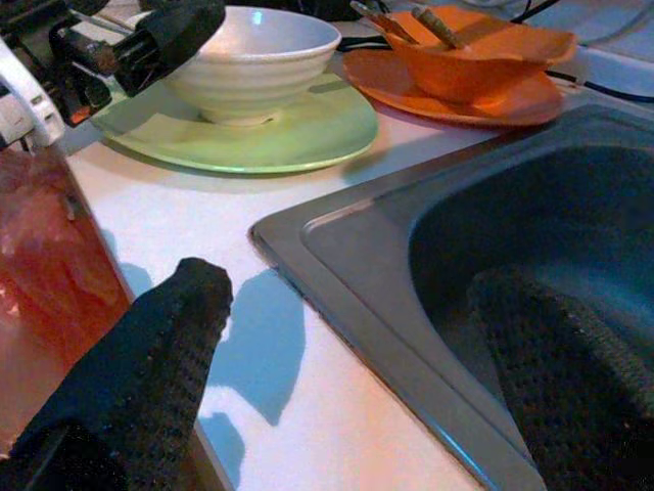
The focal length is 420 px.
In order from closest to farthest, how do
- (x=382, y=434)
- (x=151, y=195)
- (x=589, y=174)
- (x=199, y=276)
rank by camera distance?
1. (x=199, y=276)
2. (x=382, y=434)
3. (x=151, y=195)
4. (x=589, y=174)

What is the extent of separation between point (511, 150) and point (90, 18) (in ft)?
0.987

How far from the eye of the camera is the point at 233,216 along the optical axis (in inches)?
9.38

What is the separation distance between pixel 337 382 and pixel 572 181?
0.319 m

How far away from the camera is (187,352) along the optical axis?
0.248 feet

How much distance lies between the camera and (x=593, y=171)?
1.198ft

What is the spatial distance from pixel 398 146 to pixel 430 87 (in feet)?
0.347

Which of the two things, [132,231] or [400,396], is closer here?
[400,396]

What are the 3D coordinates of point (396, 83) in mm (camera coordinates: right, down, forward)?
(74, -158, 416)

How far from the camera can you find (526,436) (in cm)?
8.0

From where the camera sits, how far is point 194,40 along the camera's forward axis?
0.228 metres

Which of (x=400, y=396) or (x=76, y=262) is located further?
(x=76, y=262)

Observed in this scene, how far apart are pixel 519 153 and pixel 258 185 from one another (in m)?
0.218

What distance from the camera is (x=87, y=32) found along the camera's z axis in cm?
19.0

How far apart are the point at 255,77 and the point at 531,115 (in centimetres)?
25.0

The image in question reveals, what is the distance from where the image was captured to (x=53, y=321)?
390mm

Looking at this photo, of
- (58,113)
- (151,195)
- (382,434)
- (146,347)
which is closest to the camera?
(146,347)

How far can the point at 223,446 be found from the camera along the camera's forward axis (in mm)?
141

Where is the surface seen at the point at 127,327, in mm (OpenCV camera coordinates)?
(-33, 15, 69)

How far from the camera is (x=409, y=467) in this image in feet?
0.446

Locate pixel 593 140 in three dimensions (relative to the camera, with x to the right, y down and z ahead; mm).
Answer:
(241, -88, 364)

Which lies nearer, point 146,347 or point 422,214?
point 146,347

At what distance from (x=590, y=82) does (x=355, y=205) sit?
37.5 centimetres
